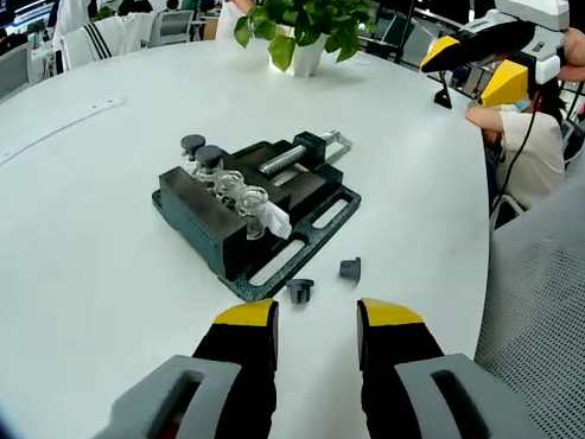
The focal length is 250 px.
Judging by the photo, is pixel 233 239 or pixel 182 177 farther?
pixel 182 177

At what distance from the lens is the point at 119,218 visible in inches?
7.18

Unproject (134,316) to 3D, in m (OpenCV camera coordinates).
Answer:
(-0.104, 0.066, 0.133)

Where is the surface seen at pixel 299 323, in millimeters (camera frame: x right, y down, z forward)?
(4, 68, 153)

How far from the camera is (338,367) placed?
134 millimetres

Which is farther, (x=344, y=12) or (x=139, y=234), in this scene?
(x=344, y=12)

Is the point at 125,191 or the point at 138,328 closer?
the point at 138,328

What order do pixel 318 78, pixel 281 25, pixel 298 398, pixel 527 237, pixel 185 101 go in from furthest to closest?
pixel 318 78
pixel 281 25
pixel 185 101
pixel 527 237
pixel 298 398

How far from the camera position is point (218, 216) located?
0.146 m

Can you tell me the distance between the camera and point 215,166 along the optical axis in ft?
0.531

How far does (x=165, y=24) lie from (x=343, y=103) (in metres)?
3.019

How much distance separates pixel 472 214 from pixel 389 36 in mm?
1812

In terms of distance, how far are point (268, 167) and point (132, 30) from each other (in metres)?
1.060

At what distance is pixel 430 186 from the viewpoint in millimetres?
296

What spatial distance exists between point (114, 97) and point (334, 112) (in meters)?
0.433

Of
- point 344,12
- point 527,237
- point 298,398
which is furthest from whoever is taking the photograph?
point 344,12

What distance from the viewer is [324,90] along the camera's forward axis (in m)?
0.511

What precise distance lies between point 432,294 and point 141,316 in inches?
8.58

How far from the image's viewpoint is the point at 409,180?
0.295 meters

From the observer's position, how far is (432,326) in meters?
0.158

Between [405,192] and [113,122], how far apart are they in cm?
42.5

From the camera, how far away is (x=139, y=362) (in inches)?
4.44

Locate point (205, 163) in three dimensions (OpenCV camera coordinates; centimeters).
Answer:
(-5.7, -3.6, 15.4)
